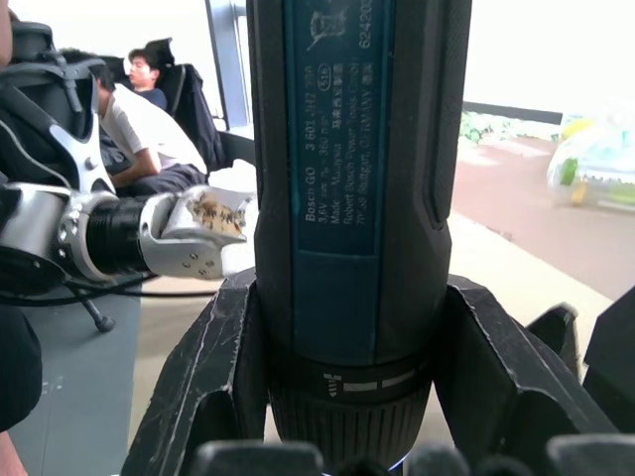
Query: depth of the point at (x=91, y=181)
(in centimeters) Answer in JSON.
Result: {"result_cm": 132.5}
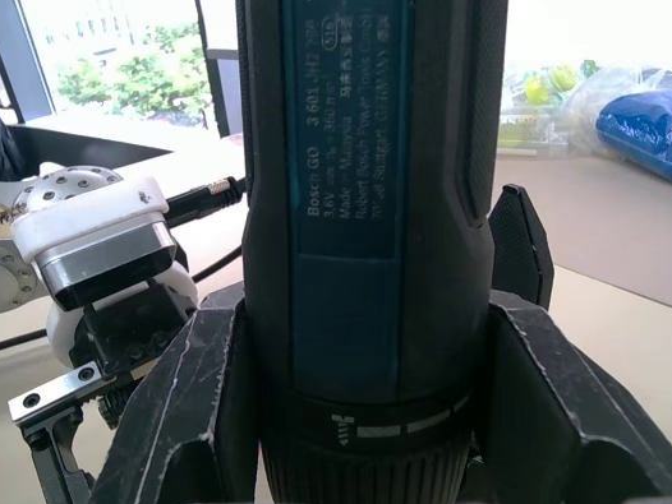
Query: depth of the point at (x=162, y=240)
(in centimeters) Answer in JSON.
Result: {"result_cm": 15.2}
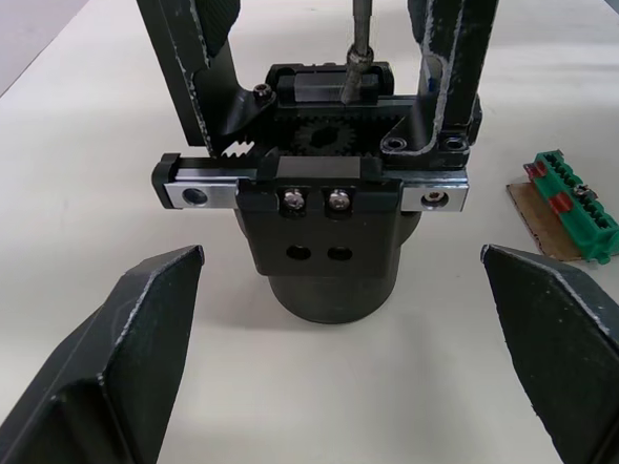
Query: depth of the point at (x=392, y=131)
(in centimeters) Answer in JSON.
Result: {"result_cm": 9.6}
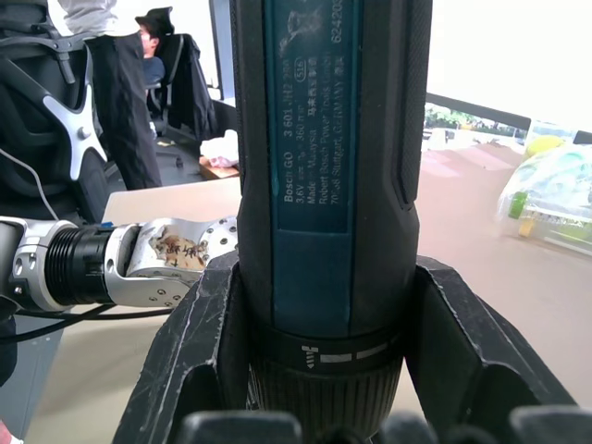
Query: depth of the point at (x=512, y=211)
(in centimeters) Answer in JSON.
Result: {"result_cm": 44.1}
